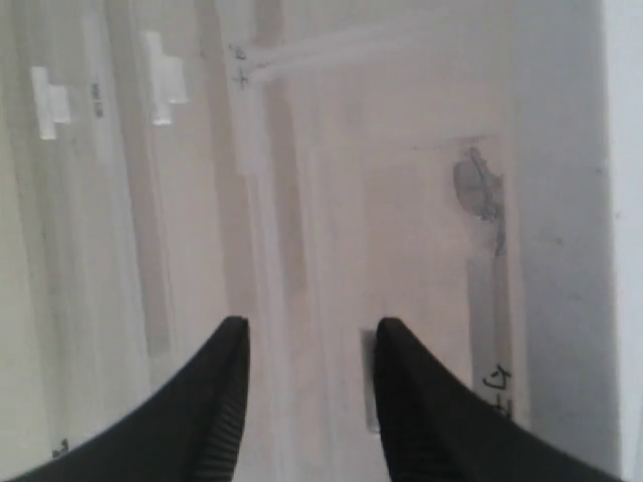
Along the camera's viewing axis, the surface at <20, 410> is 226mm out.
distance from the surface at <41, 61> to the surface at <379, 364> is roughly 213mm
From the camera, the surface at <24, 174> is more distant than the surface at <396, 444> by 129mm.
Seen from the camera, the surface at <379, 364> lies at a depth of 113mm.
